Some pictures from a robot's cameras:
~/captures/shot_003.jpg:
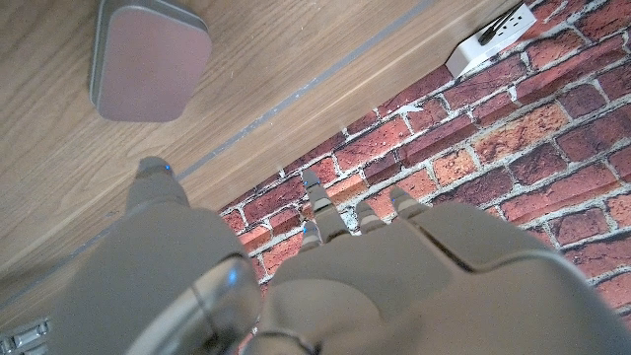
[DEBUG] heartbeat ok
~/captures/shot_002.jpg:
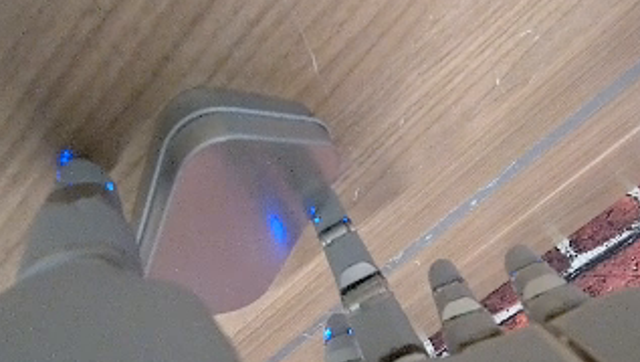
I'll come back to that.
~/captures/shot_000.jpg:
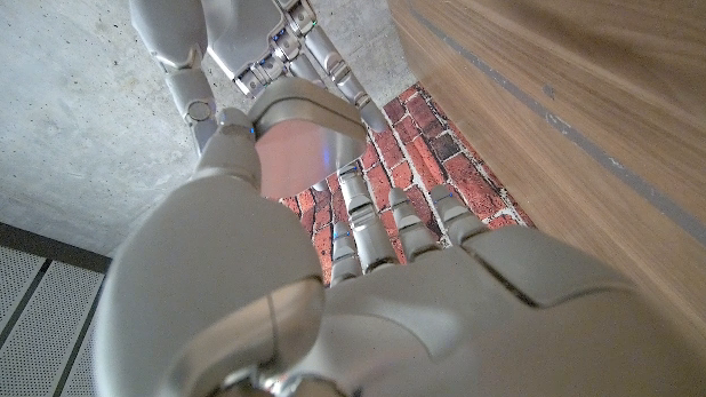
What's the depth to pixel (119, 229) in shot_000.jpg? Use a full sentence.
The depth of pixel (119, 229) in shot_000.jpg is 40.8 inches.
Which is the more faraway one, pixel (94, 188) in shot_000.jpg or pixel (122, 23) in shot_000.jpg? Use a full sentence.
Of pixel (94, 188) in shot_000.jpg and pixel (122, 23) in shot_000.jpg, the one sitting further away is pixel (94, 188) in shot_000.jpg.
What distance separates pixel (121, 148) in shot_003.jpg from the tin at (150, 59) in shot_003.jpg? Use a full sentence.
Measured point to point, pixel (121, 148) in shot_003.jpg and the tin at (150, 59) in shot_003.jpg are 5.1 inches apart.
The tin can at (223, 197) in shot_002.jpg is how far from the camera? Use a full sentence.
The camera's distance to the tin can at (223, 197) in shot_002.jpg comes out to 5.8 inches.
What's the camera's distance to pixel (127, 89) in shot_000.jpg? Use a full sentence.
Pixel (127, 89) in shot_000.jpg lies at roughly 28.3 inches from the camera.
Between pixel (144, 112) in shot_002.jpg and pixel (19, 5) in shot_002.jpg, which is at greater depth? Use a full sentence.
Comparing pixel (144, 112) in shot_002.jpg with pixel (19, 5) in shot_002.jpg, the object at greater depth is pixel (144, 112) in shot_002.jpg.
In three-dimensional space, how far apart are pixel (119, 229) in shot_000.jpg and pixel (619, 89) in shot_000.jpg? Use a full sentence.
distance from pixel (119, 229) in shot_000.jpg to pixel (619, 89) in shot_000.jpg is roughly 57.3 inches
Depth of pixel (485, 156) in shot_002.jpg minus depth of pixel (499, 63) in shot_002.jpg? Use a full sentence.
Pixel (485, 156) in shot_002.jpg sits deeper in the scene than pixel (499, 63) in shot_002.jpg, by 2.2 inches.
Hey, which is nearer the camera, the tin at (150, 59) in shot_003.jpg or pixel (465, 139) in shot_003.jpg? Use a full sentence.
Out of the tin at (150, 59) in shot_003.jpg and pixel (465, 139) in shot_003.jpg, closest to the camera is the tin at (150, 59) in shot_003.jpg.
